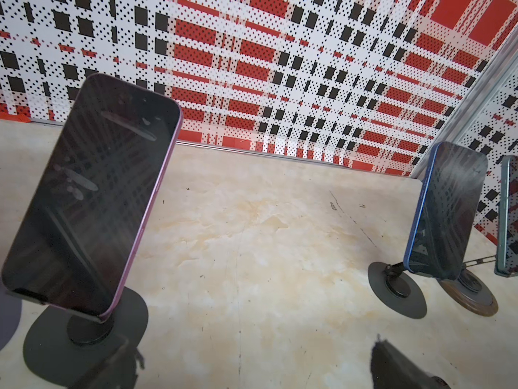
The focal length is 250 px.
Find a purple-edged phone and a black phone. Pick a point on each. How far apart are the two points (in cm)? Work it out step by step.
Purple-edged phone: at (67, 266), depth ≈ 15.7 cm
Black phone: at (515, 184), depth ≈ 33.3 cm
Gap across the image ≈ 47.7 cm
Depth gap = 33.3 - 15.7 = 17.6 cm
Total distance = sqrt(gap across the image^2 + depth gap^2) = sqrt(47.7^2 + 17.6^2) = 50.8 cm
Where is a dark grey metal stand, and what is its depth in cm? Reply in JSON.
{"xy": [67, 344], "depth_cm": 19.5}
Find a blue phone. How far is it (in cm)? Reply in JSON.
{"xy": [457, 167], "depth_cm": 29.0}
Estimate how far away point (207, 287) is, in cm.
26.7
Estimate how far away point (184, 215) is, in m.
0.34
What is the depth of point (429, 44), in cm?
52.8
